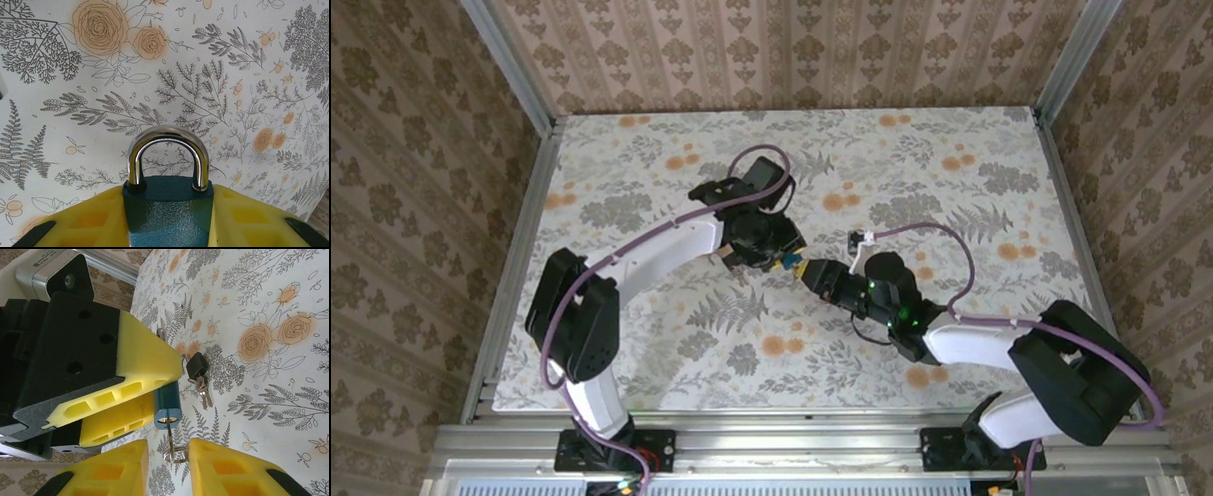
farther from camera (the steel shackle located at (202, 167) vs the spot at (40, 17)) - The spot at (40, 17)
the spot at (166, 81) depth estimate - 190 millimetres
the spot at (6, 82) minus the spot at (106, 220) depth - 73 millimetres
the spot at (180, 166) camera distance - 241 millimetres
distance camera to the spot at (48, 221) - 64 millimetres
the spot at (166, 81) → the steel shackle located at (202, 167) length - 128 millimetres
range to the spot at (185, 229) - 77 millimetres
range the spot at (6, 82) to the spot at (40, 17) - 50 millimetres
